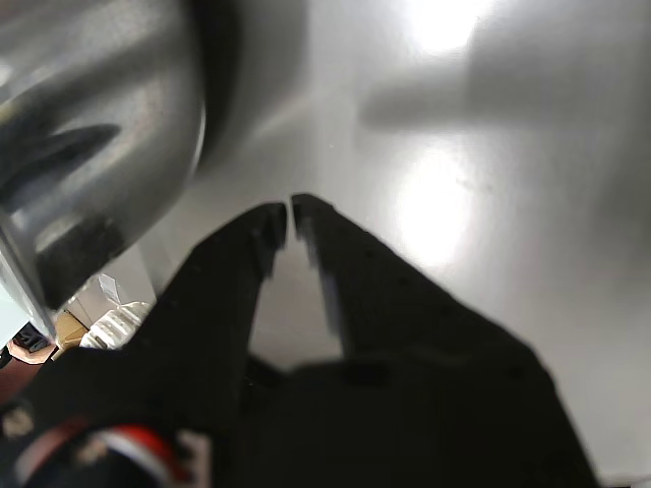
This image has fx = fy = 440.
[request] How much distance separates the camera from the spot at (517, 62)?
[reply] 9 centimetres
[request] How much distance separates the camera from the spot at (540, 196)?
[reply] 11 centimetres
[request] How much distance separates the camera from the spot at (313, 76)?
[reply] 13 centimetres
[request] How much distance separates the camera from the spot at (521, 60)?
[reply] 9 centimetres
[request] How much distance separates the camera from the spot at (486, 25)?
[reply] 9 centimetres
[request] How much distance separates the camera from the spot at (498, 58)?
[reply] 10 centimetres
